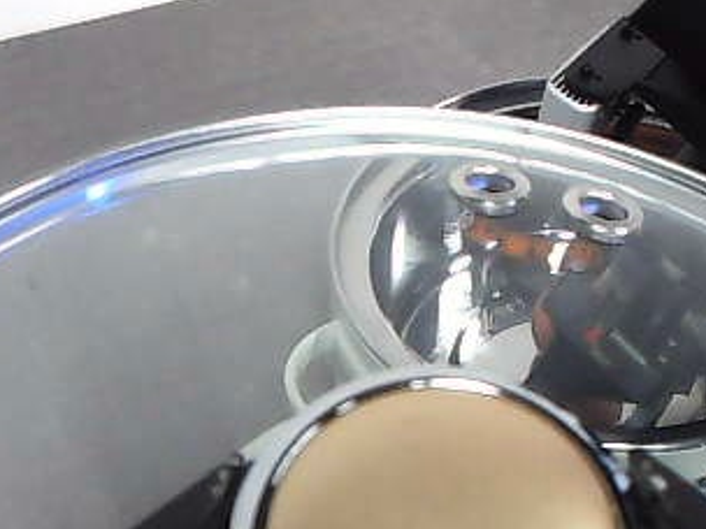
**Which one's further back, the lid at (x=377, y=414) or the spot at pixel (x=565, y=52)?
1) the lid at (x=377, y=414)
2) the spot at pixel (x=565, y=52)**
2

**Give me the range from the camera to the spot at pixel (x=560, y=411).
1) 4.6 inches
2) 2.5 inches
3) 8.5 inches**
1

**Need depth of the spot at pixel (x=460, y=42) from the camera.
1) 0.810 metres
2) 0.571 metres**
1

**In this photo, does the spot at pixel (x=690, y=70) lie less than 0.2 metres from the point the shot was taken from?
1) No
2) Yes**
1

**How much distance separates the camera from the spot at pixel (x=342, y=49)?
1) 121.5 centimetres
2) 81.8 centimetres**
2

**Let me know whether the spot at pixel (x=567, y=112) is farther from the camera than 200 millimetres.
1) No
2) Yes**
2

